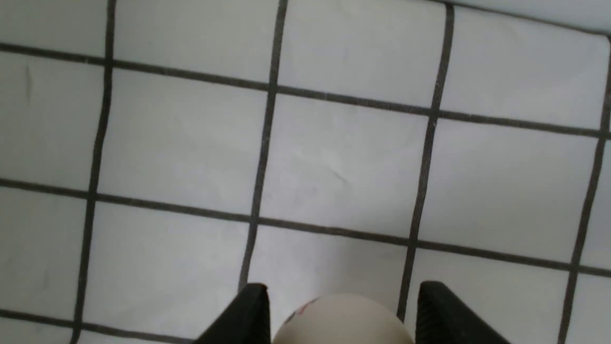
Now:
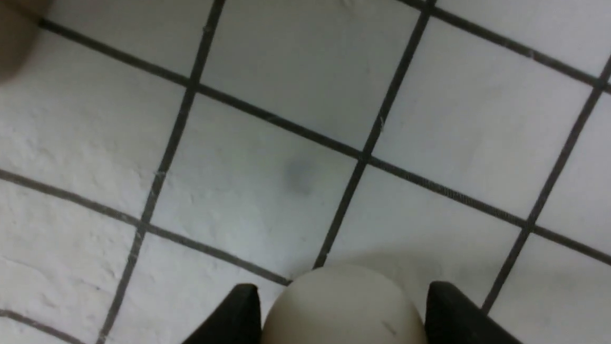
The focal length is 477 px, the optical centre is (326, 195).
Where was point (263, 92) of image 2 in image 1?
out of view
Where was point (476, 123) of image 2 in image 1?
out of view
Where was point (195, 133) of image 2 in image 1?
out of view
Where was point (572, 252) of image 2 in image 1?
out of view
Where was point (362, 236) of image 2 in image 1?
out of view
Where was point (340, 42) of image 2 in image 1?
out of view
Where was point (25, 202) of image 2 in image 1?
out of view
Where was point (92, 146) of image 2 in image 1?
out of view
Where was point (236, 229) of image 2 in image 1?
out of view
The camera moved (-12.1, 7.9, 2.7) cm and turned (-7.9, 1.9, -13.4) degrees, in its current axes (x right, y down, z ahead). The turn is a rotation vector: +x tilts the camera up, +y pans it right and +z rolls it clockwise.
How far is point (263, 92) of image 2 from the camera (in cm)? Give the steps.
Same point in image 1: out of view, so can't triangulate
Depth by eye: about 12.3 cm
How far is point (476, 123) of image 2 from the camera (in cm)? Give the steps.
Same point in image 1: out of view, so can't triangulate
Depth by eye: about 12.4 cm
